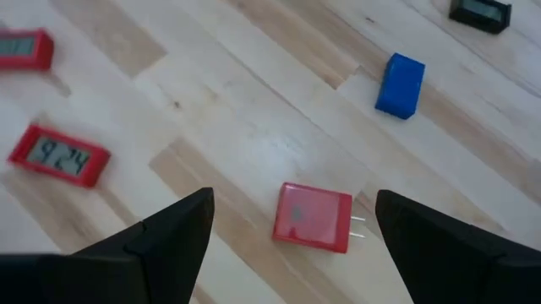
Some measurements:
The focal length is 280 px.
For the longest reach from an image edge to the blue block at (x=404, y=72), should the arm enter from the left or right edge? Left.
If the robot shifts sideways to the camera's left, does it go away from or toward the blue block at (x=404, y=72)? Away from.
